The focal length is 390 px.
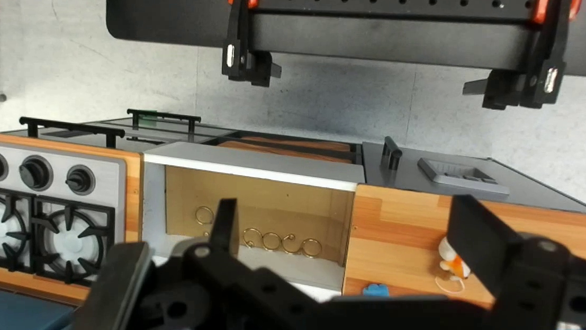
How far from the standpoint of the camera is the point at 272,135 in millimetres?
1113

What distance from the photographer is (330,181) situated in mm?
558

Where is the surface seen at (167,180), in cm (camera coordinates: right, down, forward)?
(-22.7, 2.8, 69.1)

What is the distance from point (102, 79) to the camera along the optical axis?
122.7cm

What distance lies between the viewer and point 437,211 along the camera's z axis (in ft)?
1.703

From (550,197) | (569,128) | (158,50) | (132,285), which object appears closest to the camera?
(132,285)

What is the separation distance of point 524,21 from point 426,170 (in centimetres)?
35.6

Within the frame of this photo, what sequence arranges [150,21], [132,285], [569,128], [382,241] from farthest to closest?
1. [569,128]
2. [382,241]
3. [150,21]
4. [132,285]

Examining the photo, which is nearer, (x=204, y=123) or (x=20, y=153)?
(x=20, y=153)

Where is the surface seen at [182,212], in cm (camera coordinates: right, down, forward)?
(-20.0, 8.6, 69.6)

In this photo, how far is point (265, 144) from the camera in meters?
0.902

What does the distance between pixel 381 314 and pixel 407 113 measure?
104.1 cm

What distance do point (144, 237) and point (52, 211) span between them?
0.152 metres

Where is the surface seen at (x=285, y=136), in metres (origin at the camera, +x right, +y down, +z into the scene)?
(-0.023, -0.078, 1.084)

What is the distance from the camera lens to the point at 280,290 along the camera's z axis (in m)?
0.089

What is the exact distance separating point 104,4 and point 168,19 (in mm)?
934

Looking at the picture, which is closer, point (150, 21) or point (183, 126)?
point (150, 21)

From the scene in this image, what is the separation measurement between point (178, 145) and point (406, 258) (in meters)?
0.443

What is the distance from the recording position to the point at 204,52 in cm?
114.8

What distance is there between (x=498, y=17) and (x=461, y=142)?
754 mm

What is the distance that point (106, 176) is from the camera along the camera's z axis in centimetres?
60.2

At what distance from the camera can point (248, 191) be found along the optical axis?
66.1 centimetres

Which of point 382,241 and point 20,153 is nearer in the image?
point 382,241
